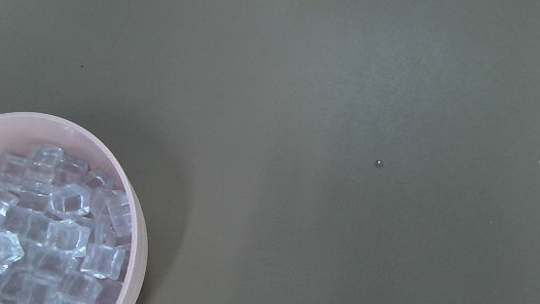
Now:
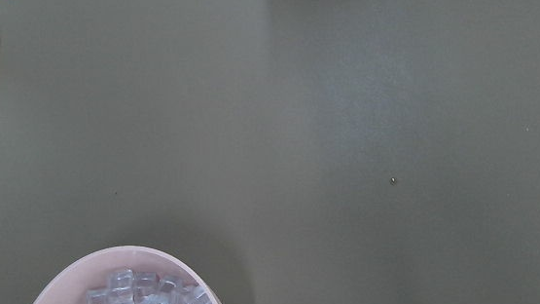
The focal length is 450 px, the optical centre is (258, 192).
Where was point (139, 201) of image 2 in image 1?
[103, 83]
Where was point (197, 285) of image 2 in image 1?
[124, 191]
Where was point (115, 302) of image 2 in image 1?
[31, 177]
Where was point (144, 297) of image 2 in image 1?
[66, 184]
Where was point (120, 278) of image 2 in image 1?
[46, 153]
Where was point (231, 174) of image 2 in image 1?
[211, 92]
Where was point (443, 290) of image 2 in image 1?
[382, 294]
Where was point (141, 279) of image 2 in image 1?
[71, 163]
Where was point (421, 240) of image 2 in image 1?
[382, 235]
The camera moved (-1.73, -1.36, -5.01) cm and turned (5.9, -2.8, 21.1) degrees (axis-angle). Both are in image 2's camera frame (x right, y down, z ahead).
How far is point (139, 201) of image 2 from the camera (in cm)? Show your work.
Same point in image 1: (103, 83)
Lens distortion: small
Without the rotation = (103, 83) rotated by (-5.9, 2.8, -21.1) degrees = (109, 188)
Parallax in x = 109 − 139 = -30 px
Pixels from centre = 109 − 258 = -149 px
Depth = (focal length × move right − pixels from centre × move ahead) ÷ parallax = (450 × (-1.73) − (-149) × (-5.01)) ÷ (-30) = (-778.5 − 746.49) ÷ (-30) = -1524.99 ÷ (-30) = 50.8 cm
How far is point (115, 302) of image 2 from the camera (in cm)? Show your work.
Same point in image 1: (31, 177)
Lens distortion: small
Without the rotation = (31, 177) rotated by (-5.9, 2.8, -21.1) degrees = (73, 300)
Parallax in x = 73 − 115 = -42 px
Pixels from centre = 73 − 258 = -185 px
Depth = (focal length × move right − pixels from centre × move ahead) ÷ parallax = (450 × (-1.73) − (-185) × (-5.01)) ÷ (-42) = (-778.5 − 926.85) ÷ (-42) = -1705.35 ÷ (-42) = 40.6 cm
